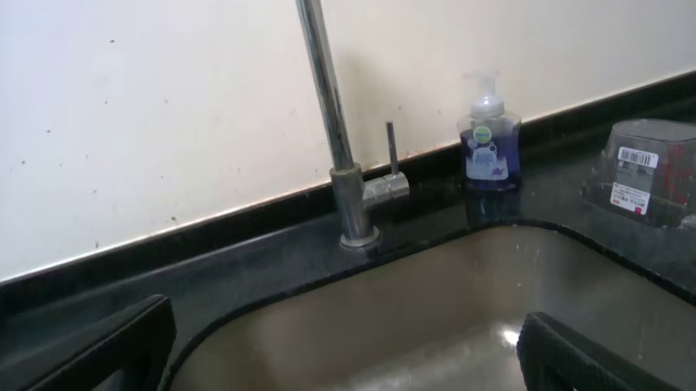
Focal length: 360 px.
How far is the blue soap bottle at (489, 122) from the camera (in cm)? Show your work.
True size ≈ 17.1 cm
Opposite edges: (489, 72), (489, 190)
Apparent size = 190 - 72 = 118 px
Depth = focal length · true size / apparent size = 360 · 17.1 / 118 = 52.2 cm
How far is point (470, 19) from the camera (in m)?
0.547
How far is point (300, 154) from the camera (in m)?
0.534
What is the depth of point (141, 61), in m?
0.441
